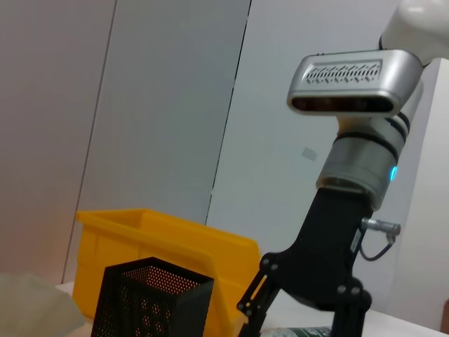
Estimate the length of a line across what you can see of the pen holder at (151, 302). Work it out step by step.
Physical size ≈ 9.4 cm
Edge pixels: (99, 297), (210, 297)
Apparent size = 210 − 99 = 111 px
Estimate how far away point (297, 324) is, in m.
0.624
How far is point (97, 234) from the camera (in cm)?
49.9
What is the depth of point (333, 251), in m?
0.338
